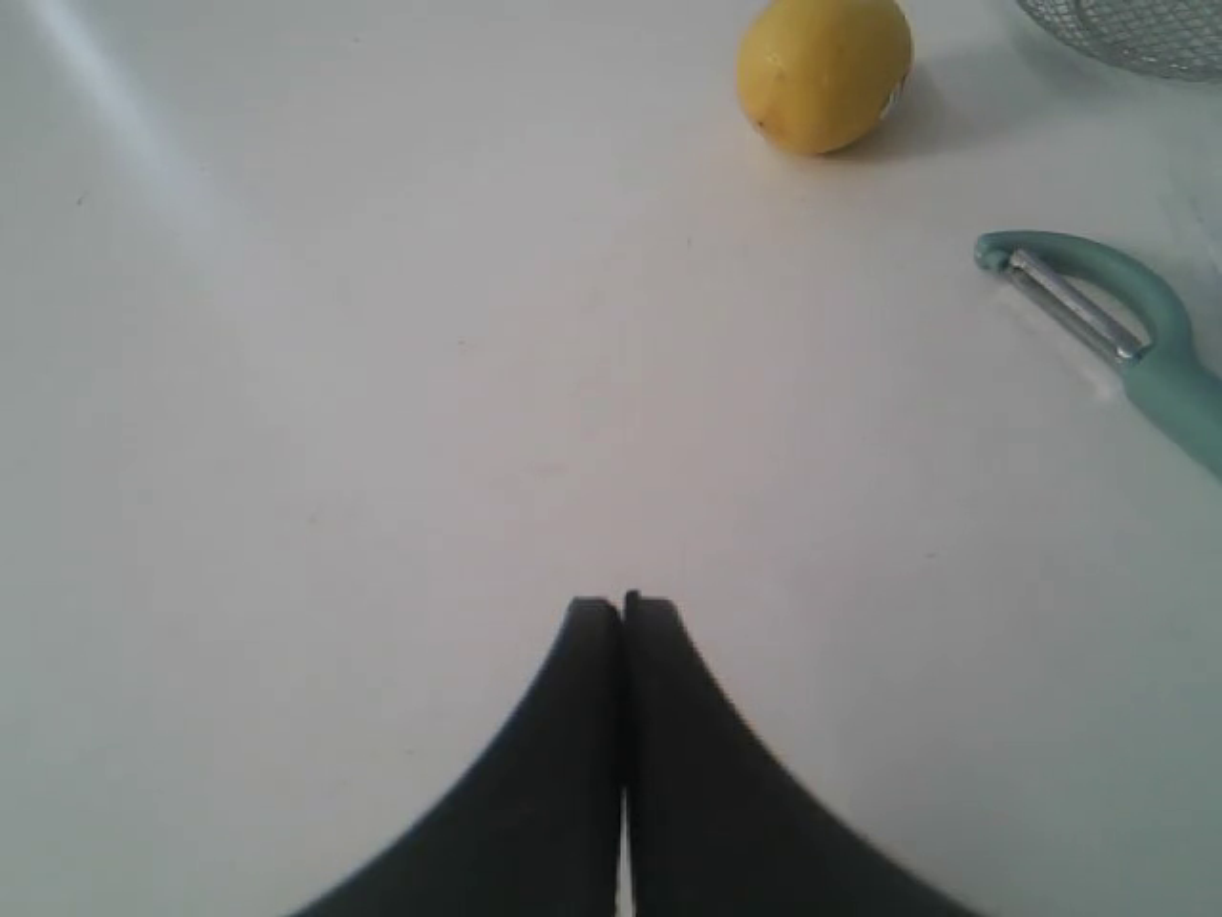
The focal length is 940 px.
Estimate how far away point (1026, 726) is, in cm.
20.6
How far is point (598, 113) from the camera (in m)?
0.398
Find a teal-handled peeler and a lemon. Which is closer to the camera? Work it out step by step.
Teal-handled peeler: at (1173, 390), depth ≈ 24.3 cm
Lemon: at (825, 65), depth ≈ 30.8 cm
Comparison: 24.3 < 30.8
Closer: teal-handled peeler
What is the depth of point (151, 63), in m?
0.516
